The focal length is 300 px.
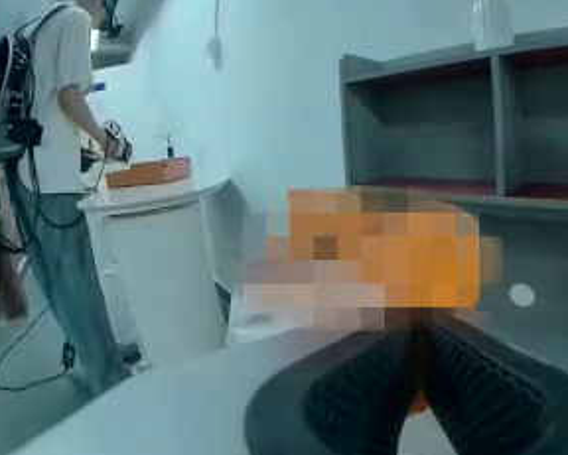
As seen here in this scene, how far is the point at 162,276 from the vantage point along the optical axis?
100.1 cm

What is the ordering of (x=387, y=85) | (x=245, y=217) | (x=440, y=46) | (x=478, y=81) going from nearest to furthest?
(x=478, y=81) < (x=440, y=46) < (x=387, y=85) < (x=245, y=217)

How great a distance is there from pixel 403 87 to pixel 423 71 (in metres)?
0.151

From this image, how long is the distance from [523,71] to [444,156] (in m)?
0.230

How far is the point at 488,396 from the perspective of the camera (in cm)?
6.5

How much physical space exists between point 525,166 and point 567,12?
285 mm

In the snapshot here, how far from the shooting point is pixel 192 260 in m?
1.061

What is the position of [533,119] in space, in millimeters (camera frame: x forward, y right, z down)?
(349, 402, -171)

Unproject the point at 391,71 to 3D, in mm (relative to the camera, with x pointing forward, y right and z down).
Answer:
(438, 166, -264)

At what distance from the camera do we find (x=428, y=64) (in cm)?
37.3

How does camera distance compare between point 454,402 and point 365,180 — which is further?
point 365,180

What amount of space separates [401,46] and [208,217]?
1.540 metres

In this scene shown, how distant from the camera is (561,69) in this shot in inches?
11.05

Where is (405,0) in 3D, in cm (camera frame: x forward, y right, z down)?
(50.0, 22.6, -50.1)

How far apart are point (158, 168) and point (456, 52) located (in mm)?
1097

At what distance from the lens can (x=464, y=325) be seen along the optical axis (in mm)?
85

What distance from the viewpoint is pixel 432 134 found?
1.718 feet

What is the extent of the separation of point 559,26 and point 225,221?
1585 mm

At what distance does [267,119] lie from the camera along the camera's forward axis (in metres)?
1.086

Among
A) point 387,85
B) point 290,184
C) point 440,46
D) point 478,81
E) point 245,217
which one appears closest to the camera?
point 478,81

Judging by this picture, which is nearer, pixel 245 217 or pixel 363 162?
pixel 363 162

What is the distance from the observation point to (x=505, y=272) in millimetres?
480

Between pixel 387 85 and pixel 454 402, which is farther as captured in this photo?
pixel 387 85
